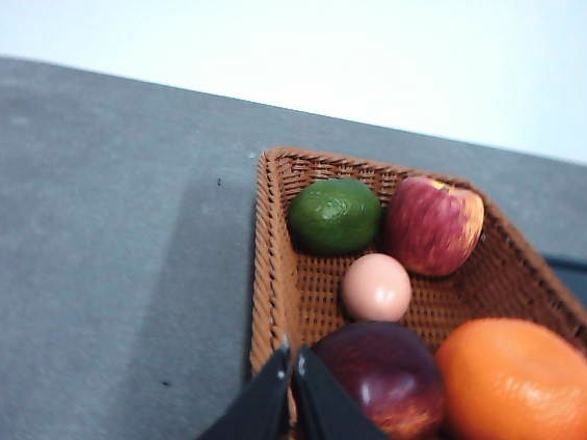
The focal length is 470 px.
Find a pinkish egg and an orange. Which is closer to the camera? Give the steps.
Pinkish egg: at (376, 286), depth ≈ 28.7 cm
Orange: at (517, 390), depth ≈ 21.1 cm
Compare the depths: 21.1 < 28.7
Closer to the camera: orange
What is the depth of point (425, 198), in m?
0.34
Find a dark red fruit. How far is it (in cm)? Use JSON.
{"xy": [391, 379], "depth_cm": 19.6}
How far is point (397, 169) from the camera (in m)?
0.41
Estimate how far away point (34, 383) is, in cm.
23.7
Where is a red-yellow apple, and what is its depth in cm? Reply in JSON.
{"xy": [435, 224], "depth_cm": 33.5}
